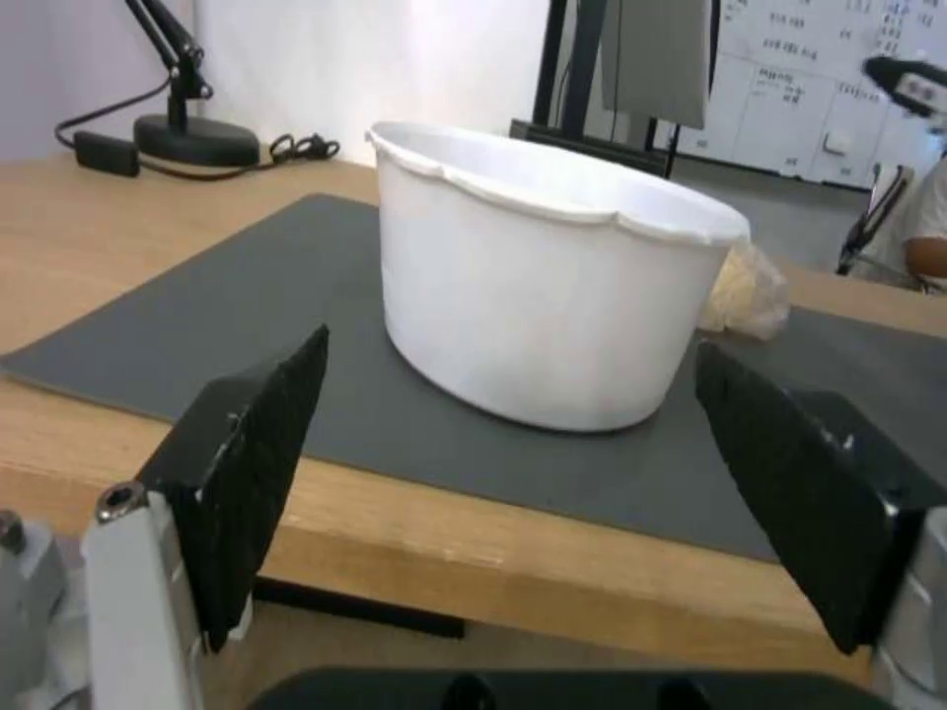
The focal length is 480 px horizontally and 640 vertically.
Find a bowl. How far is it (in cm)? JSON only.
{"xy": [552, 287], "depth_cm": 21.8}
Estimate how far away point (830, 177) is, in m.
2.718
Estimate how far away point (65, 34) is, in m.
0.702
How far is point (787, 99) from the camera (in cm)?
260.8
